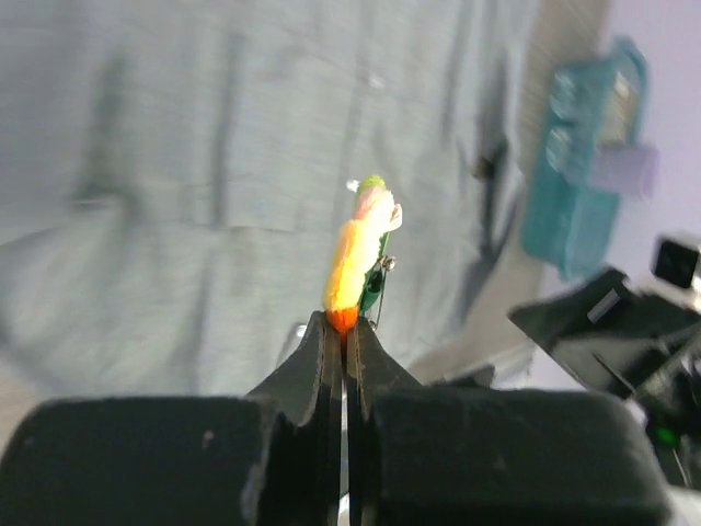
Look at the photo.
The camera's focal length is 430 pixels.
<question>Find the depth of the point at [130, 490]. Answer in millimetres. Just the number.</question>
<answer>29</answer>
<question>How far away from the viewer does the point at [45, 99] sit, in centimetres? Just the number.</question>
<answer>19.2</answer>
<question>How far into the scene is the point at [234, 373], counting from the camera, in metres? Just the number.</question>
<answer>0.331</answer>
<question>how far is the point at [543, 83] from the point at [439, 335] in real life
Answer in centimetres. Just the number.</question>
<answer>40.9</answer>
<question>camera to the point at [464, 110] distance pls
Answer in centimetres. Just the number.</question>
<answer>48.1</answer>
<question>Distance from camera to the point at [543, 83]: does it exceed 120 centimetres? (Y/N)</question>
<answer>N</answer>
